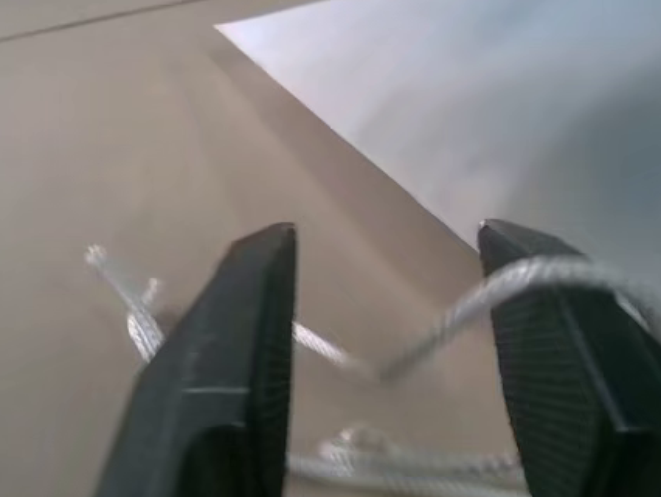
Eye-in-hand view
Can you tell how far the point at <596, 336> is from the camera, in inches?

2.6 inches

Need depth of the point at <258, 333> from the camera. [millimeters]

68 millimeters

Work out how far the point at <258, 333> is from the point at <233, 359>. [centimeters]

0.4 centimeters

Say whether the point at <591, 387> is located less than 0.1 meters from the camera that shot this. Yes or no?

yes

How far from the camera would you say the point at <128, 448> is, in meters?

0.062 meters

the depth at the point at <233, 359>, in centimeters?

6.6 centimeters

